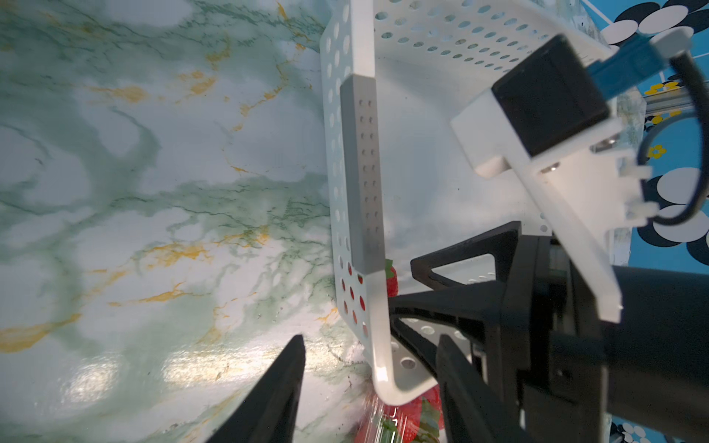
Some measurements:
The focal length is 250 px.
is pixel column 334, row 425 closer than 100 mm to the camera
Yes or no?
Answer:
no
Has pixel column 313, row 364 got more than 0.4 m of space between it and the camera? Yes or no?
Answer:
no
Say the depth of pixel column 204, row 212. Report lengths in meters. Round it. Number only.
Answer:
0.15
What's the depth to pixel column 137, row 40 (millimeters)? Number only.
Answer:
130
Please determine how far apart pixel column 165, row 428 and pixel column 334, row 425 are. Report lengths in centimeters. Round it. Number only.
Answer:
12
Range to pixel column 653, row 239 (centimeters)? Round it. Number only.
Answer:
58
